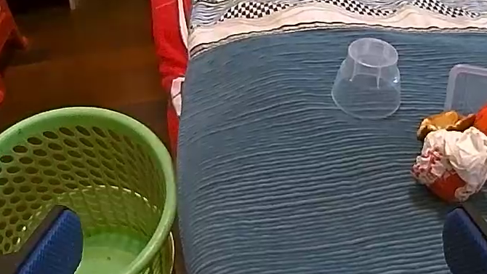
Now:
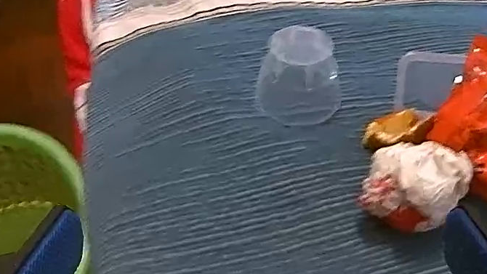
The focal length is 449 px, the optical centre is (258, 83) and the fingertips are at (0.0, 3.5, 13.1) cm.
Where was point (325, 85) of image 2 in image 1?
[389, 87]
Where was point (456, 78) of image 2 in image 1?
out of view
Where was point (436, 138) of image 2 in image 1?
[475, 127]
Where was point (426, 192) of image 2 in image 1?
[464, 160]
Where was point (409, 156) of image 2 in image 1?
[452, 135]
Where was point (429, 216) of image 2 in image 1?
[466, 181]
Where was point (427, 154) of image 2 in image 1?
[466, 134]
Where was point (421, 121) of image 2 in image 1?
[465, 118]
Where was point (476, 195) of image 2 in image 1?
out of view
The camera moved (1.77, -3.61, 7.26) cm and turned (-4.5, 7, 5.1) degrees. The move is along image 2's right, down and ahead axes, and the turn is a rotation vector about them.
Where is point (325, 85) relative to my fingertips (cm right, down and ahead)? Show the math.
Match in image 1: (389, 87)
Lens distortion: small
Without the rotation = (389, 87) rotated by (4.5, -7, -5.1) degrees = (330, 43)
Shift in y = 43 − 85 = -42 px
Pixels from centre = 43 − 83 = -40 px
Depth = (focal length × move down − pixels from centre × move ahead) ÷ shift = (449 × (-3.61) − (-40) × 7.26) ÷ (-42) = (-1620.89 − (-290.4)) ÷ (-42) = -1330.49 ÷ (-42) = 31.7 cm
Right of the camera = (x − centre x) × depth ÷ focal length = (325 − 258) × 31.7 ÷ 449 = 4.7 cm
Down from the camera = (y − centre y) × depth ÷ focal length = (85 − 83) × 31.7 ÷ 449 = 0.1 cm
From the fingertips = (right, down, depth) − fingertips = (4.7, 0.1, 31.7) − (0.0, 3.5, 13.1) = (4.7, -3.4, 18.6) cm
Between the fingers? no
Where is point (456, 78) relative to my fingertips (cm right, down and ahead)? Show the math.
Match in image 1: out of view, so can't triangulate
Estimated depth ≈ 30.4 cm
Right of the camera ≈ 14.3 cm
Down from the camera ≈ -0.3 cm
From the fingertips = (right, down, depth) − fingertips = (14.3, -0.3, 30.4) − (0.0, 3.5, 13.1) = (14.3, -3.8, 17.3) cm
Between the fingers? no
